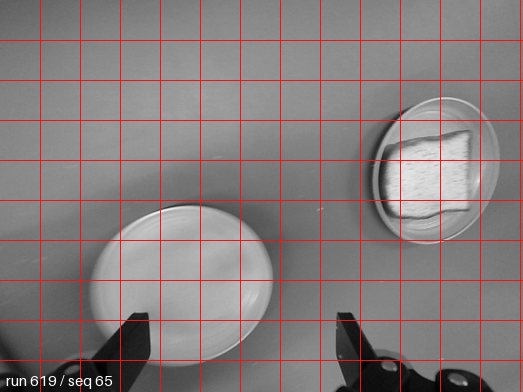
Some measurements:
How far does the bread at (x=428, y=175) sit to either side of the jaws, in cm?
23.6 right
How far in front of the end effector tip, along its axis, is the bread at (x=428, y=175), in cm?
27.6
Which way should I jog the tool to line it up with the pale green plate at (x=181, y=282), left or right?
left
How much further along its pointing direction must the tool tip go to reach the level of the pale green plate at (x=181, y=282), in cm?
22.2
